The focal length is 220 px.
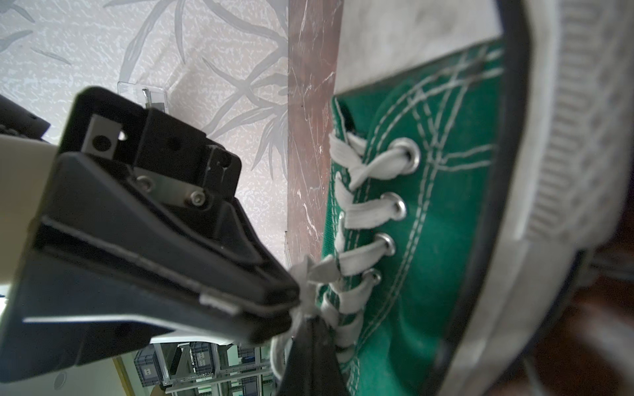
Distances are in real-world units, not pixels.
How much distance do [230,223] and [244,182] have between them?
2.120 ft

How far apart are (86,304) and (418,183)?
0.097 meters

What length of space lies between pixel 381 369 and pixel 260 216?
0.710 metres

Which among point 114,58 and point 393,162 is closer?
point 393,162

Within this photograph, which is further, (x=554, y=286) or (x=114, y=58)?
(x=114, y=58)

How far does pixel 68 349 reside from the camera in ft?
0.261

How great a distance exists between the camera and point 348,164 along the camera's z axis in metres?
0.086

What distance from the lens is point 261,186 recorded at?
736 millimetres

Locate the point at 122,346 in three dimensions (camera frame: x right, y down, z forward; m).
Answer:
(-0.083, 0.061, 0.099)

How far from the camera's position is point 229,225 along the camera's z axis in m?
0.101

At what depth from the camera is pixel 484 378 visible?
0.063 meters

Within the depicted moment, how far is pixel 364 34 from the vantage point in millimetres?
69

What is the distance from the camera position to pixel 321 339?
7.8cm

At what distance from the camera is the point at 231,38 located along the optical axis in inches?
23.16

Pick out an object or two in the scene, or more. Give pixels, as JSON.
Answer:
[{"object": "flat woven laces", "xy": [364, 212]}]

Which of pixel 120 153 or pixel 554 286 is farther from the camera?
pixel 120 153

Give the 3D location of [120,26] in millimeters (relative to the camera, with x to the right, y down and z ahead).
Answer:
(-456, -392, 540)

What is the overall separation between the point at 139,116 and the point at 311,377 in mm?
117
